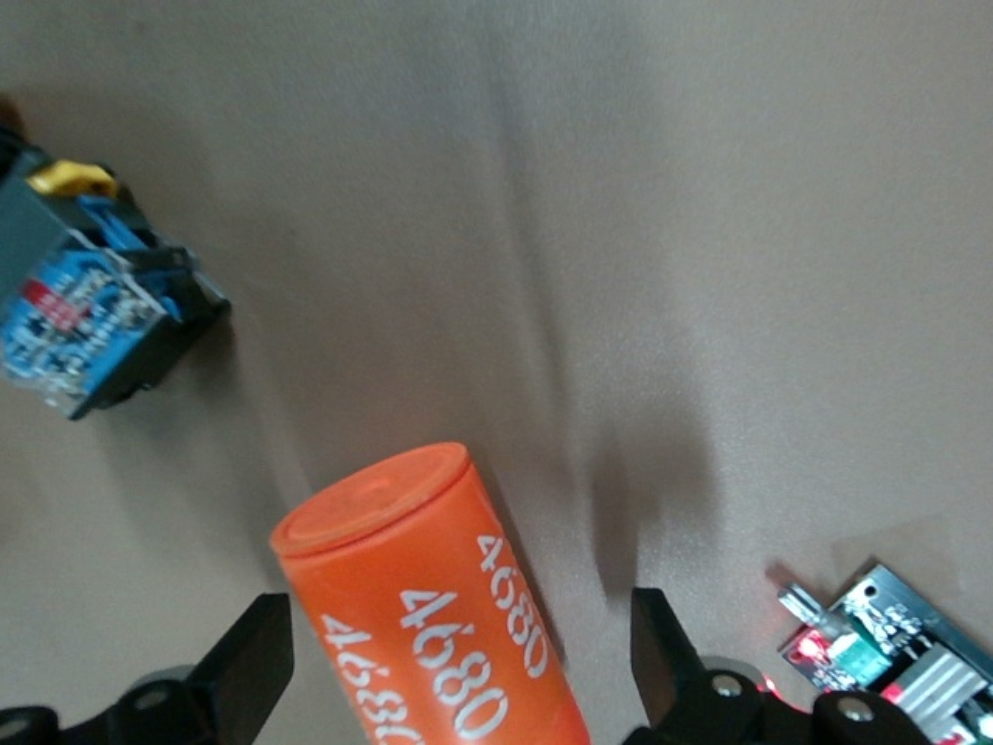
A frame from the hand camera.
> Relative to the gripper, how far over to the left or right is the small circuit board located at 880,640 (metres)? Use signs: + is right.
+0.106
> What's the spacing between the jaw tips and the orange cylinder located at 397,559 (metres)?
0.059
